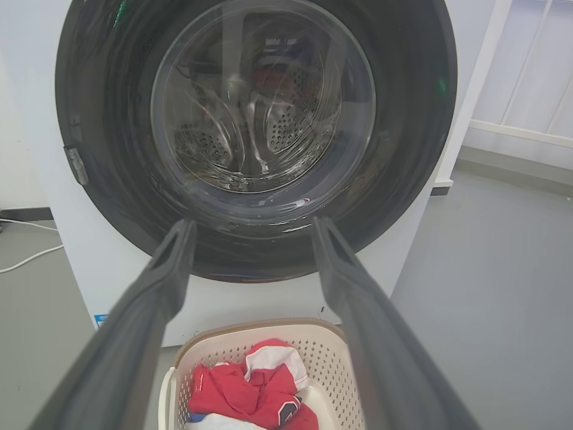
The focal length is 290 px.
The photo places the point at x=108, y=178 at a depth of 36 cm.
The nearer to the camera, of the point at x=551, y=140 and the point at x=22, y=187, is the point at x=22, y=187.
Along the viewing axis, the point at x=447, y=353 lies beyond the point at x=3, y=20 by 41 cm.
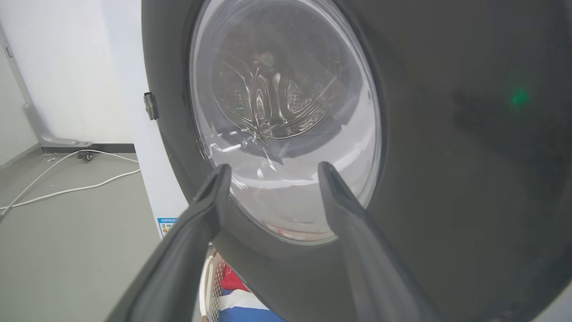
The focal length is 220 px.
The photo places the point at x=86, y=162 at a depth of 99 cm.
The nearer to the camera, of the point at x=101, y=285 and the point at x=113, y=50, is the point at x=113, y=50.
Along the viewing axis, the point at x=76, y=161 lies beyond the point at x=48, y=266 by 41 cm.
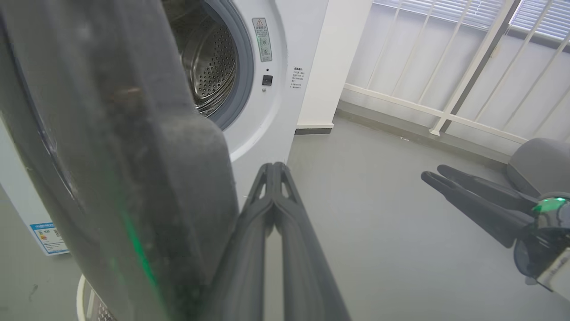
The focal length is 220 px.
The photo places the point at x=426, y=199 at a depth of 106 cm.
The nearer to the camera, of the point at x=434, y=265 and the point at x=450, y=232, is the point at x=434, y=265.
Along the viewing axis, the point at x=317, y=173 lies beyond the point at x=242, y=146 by 53 cm.
